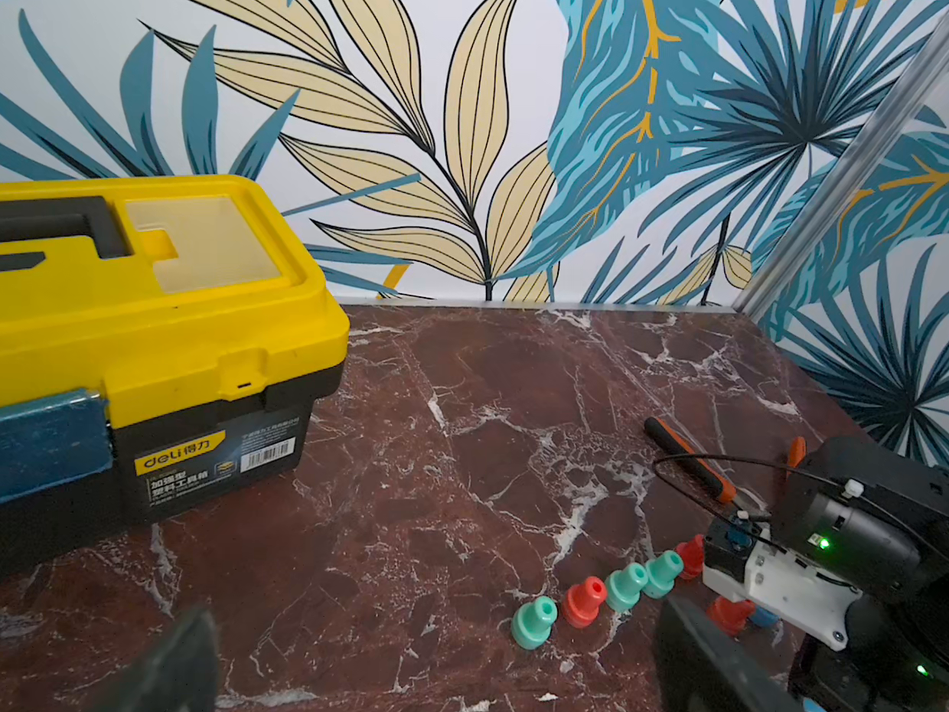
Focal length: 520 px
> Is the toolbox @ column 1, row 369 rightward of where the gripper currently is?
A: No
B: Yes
A
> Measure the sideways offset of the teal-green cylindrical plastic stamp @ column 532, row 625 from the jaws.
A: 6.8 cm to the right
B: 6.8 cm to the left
A
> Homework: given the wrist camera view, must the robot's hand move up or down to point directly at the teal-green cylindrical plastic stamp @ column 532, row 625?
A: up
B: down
B
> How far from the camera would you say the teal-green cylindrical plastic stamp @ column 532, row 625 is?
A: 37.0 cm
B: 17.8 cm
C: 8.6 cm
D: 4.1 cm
A
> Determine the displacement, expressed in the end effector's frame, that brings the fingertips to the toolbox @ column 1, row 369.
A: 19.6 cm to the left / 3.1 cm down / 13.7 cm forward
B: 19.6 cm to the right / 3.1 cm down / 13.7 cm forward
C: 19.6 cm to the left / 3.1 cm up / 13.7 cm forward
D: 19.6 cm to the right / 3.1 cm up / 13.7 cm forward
A
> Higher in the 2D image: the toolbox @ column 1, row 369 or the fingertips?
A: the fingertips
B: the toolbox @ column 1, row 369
B
